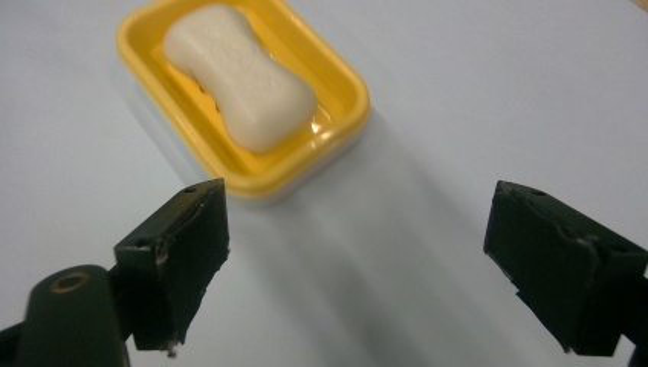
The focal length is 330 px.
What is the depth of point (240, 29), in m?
0.179
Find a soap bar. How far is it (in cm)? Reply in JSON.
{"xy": [266, 101], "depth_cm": 16.3}
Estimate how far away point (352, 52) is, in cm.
23.2
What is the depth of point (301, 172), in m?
0.165
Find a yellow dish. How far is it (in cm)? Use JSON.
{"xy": [257, 175], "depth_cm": 15.6}
